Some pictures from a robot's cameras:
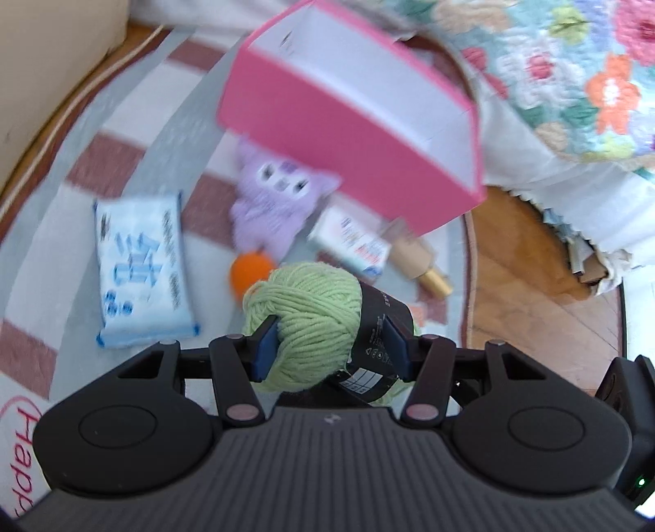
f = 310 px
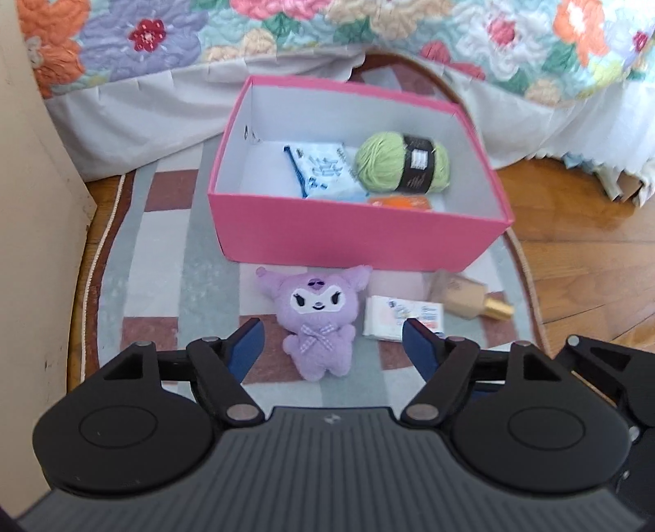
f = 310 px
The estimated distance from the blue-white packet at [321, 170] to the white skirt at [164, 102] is 23 cm.
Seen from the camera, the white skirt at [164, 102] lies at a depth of 32 cm.
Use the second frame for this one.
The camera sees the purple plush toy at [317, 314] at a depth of 26 cm.
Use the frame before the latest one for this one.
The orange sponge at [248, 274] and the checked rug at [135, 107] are 23 cm apart.
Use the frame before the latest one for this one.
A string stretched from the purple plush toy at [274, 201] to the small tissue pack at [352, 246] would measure 9 cm.
